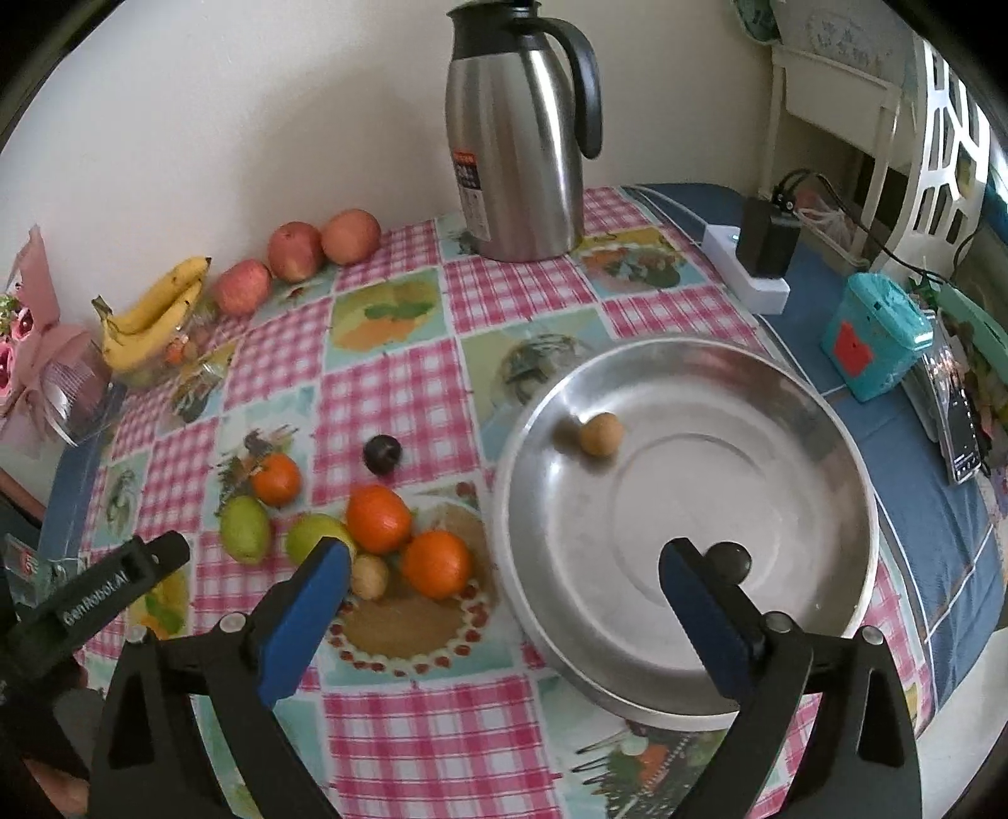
the orange located at (435, 564) real width: 3.6 centimetres
which farther the steel bowl or the orange located at (435, 564): the steel bowl
the tangerine located at (274, 482) z distance from camera: 22.8 centimetres
the green fruit located at (246, 533) range from camera: 20.4 centimetres
